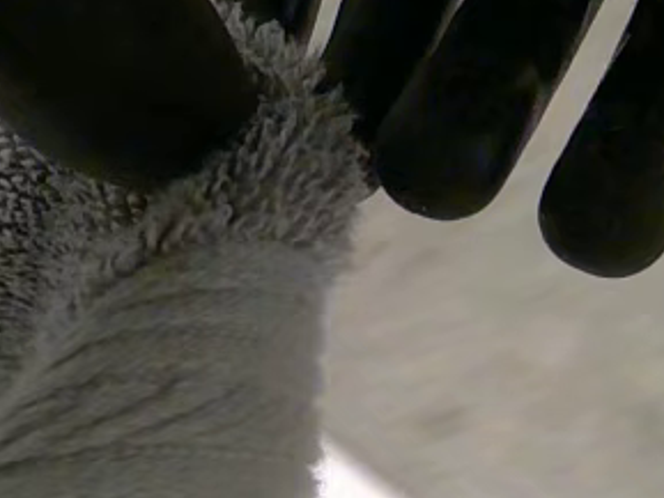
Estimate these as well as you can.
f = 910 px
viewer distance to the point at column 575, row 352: 62.9 centimetres
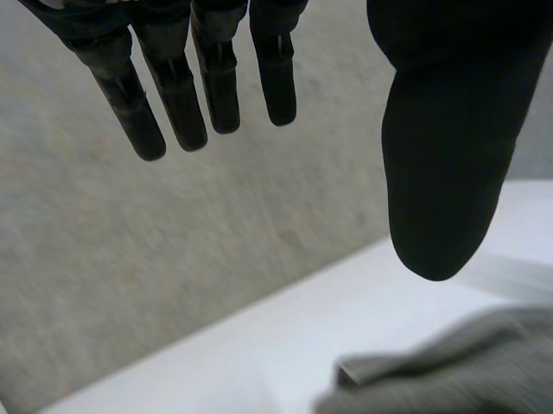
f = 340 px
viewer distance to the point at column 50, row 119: 58.5 centimetres
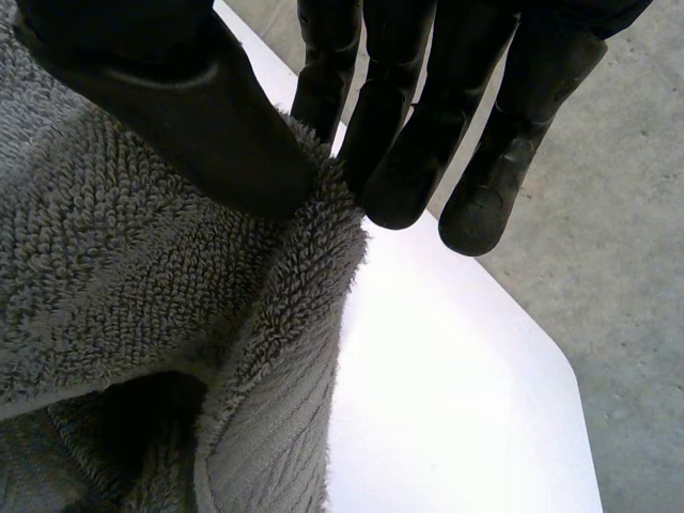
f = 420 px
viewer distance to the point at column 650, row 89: 46.7 centimetres
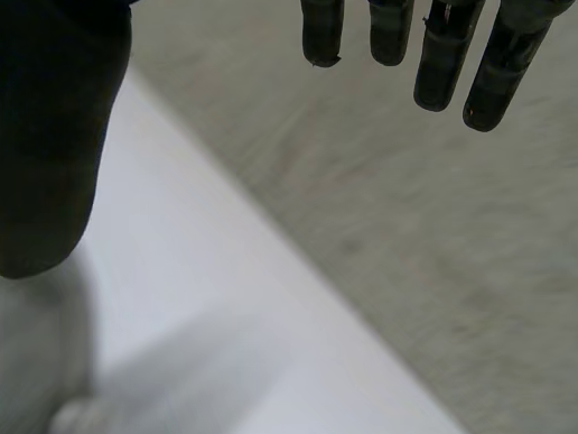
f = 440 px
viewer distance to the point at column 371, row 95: 65.6 centimetres
